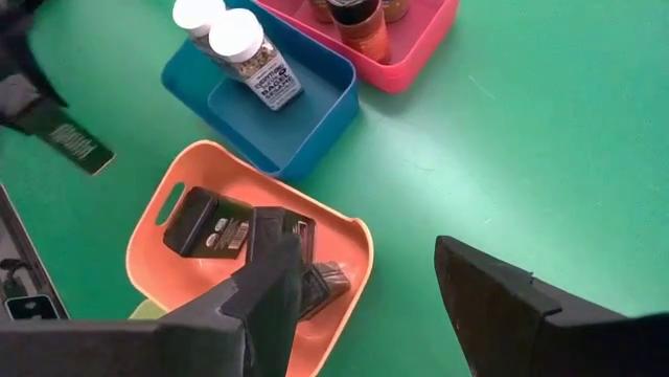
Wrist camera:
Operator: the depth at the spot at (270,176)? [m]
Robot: roughly 0.307 meters
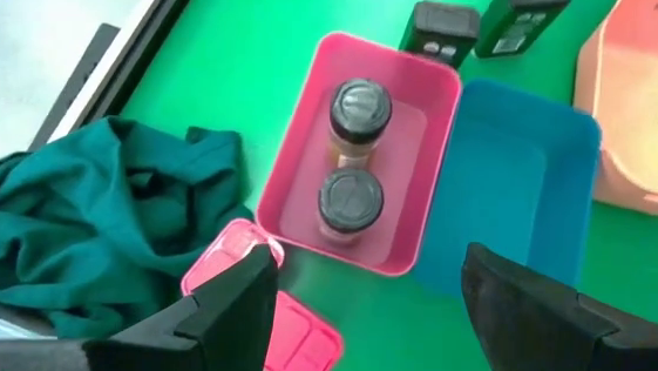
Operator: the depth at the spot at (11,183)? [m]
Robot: roughly 0.294 meters
